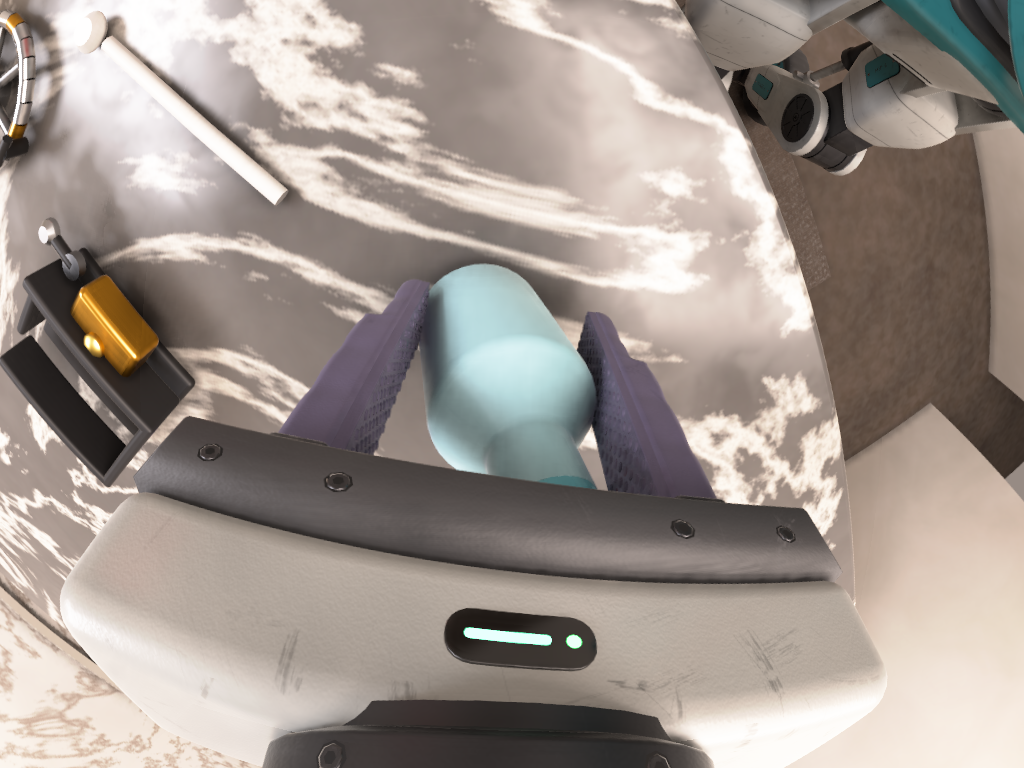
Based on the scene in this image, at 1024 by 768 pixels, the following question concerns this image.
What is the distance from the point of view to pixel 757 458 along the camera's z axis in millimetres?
291

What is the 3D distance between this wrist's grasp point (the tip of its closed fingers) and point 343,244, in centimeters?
8.8

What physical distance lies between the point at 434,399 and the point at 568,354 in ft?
0.148

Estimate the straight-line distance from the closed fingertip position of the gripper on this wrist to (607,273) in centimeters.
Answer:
5.9

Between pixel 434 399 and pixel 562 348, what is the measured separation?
0.145ft

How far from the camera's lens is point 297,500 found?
6.5 cm

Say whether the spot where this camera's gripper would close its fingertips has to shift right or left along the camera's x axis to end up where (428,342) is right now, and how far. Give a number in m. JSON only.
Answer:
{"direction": "left", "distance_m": 0.028}

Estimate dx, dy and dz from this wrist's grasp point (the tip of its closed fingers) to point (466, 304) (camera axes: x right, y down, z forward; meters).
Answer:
(-0.014, -0.002, -0.033)

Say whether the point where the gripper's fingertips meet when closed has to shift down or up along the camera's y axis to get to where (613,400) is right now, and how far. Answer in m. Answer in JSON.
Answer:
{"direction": "down", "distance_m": 0.033}

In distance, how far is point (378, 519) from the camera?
6.6 centimetres

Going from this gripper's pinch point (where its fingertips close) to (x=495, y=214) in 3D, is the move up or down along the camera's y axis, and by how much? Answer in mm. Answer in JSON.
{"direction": "up", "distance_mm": 50}

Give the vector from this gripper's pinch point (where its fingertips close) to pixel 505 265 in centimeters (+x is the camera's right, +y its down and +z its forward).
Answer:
(0.0, -2.9, 1.5)

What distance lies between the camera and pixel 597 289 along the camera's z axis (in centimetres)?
22.9

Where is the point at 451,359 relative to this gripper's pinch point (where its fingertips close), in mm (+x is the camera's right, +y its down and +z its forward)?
(-16, 20, -57)

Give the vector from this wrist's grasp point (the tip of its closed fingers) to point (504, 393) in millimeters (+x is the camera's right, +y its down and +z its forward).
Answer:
(1, 31, -67)

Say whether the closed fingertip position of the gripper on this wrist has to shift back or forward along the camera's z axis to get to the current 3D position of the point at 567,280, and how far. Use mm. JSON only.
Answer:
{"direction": "forward", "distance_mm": 20}

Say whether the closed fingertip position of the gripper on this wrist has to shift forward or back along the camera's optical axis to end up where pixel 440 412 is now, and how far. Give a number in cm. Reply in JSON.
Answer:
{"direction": "back", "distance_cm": 5.8}

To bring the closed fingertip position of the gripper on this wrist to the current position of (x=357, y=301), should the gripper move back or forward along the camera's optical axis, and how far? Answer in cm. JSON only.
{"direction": "forward", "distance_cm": 2.3}

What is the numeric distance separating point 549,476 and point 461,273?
11.5cm

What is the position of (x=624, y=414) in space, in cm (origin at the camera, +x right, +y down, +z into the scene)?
(3.3, 0.9, 13.4)
